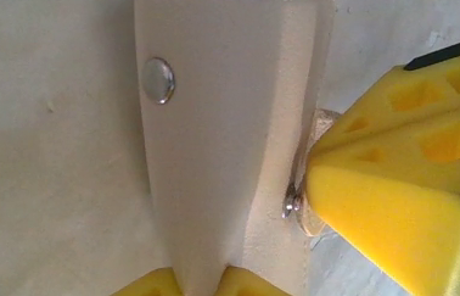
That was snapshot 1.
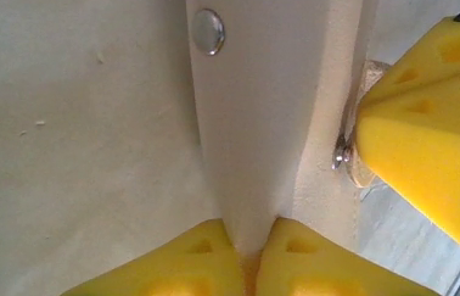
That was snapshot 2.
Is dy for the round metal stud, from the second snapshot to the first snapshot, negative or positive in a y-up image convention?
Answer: negative
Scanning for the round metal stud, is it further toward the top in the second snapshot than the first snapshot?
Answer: yes
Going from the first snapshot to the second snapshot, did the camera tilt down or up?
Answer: down
